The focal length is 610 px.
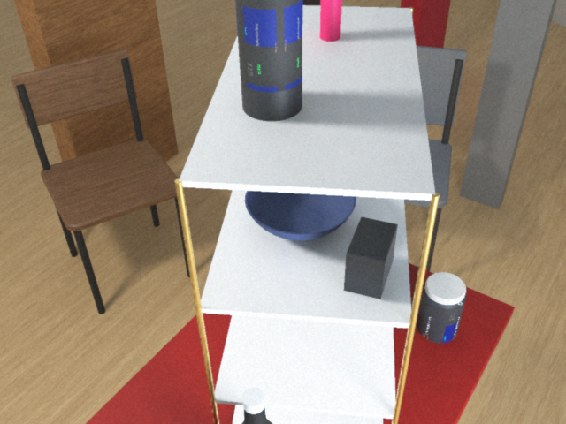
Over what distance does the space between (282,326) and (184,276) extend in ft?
5.192

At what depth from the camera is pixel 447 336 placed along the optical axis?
1.236m

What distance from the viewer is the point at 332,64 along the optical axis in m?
0.864

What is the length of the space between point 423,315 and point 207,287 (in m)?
0.575

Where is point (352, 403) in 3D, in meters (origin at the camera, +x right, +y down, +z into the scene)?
(0.103, 0.284, 0.909)

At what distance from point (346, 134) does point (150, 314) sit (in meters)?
1.838

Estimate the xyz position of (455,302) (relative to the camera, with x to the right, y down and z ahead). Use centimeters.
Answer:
(33.2, 17.4, 117.7)

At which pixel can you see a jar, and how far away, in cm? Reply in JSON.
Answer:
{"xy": [441, 307], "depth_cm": 118.2}

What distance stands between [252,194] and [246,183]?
0.852 feet

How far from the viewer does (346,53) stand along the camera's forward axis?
89.2 centimetres

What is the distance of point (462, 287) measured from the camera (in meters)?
1.195

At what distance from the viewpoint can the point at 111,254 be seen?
2.658 m

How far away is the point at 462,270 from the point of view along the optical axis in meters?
2.546

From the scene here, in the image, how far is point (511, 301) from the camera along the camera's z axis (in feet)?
7.908

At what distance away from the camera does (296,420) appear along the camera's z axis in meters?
1.116

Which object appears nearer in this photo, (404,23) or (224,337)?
(404,23)

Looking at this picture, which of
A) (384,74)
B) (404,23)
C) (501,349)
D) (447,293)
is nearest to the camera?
(384,74)

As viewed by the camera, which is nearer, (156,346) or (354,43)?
(354,43)
